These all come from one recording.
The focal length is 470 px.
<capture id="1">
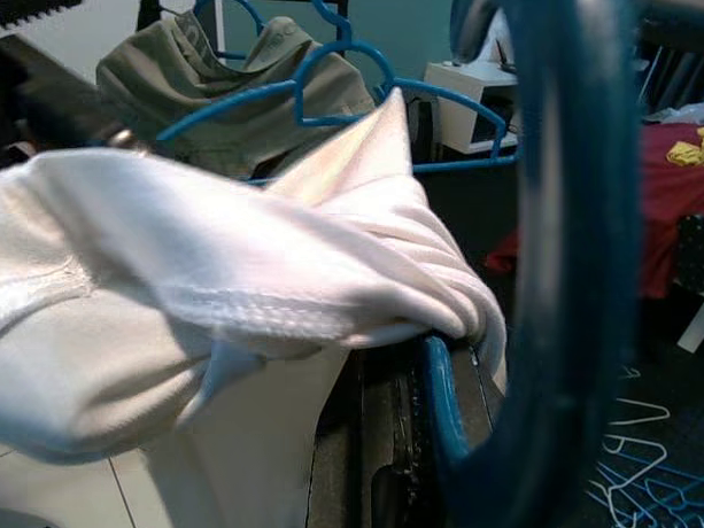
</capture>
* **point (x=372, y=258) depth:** 2.7 in
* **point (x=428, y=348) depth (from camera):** 2.8 in
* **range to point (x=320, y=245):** 2.7 in
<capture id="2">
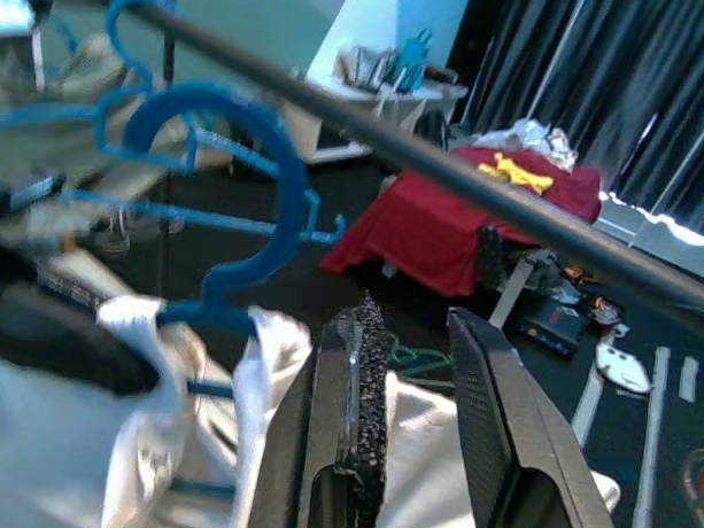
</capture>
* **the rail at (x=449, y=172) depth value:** 9.5 in
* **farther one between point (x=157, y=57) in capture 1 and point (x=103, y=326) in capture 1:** Point (x=157, y=57) in capture 1
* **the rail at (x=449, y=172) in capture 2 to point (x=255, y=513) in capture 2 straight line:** 8.1 in
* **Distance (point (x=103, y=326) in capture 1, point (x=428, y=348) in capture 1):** 2.1 in
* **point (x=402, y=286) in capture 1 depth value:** 2.8 in
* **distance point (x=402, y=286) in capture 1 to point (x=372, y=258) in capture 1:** 0.3 in
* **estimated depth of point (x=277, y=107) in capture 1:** 18.2 in
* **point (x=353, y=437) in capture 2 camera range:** 2.9 in
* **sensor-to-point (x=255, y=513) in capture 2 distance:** 2.5 in
